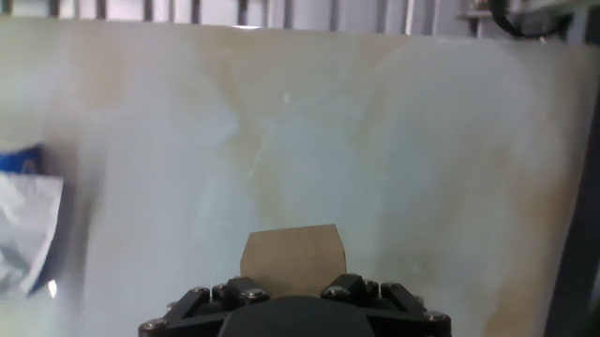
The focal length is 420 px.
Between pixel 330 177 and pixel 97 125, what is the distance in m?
0.215

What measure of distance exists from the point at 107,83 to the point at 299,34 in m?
0.176

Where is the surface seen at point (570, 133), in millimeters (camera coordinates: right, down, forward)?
(244, -29, 388)

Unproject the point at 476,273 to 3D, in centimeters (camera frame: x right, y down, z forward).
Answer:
(16.6, 10.4, 40.5)

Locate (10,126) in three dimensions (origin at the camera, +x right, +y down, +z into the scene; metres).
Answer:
(-0.262, -0.034, 0.381)

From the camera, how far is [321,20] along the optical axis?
37.3 cm

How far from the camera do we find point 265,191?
392 millimetres

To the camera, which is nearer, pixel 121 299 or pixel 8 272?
pixel 8 272

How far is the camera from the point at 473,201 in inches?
15.58

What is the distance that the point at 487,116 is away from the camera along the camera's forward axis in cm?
38.5

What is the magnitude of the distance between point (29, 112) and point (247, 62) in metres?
0.199

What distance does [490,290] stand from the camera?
1.338 ft

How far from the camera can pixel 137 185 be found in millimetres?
390

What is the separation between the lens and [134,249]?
1.306 ft

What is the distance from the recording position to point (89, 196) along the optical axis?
390 millimetres

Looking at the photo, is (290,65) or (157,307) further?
(157,307)

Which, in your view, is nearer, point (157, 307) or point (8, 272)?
point (8, 272)

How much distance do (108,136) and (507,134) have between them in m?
0.362

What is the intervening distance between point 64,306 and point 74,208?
9.7cm

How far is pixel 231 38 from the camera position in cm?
37.3

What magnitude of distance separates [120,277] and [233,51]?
23.6cm
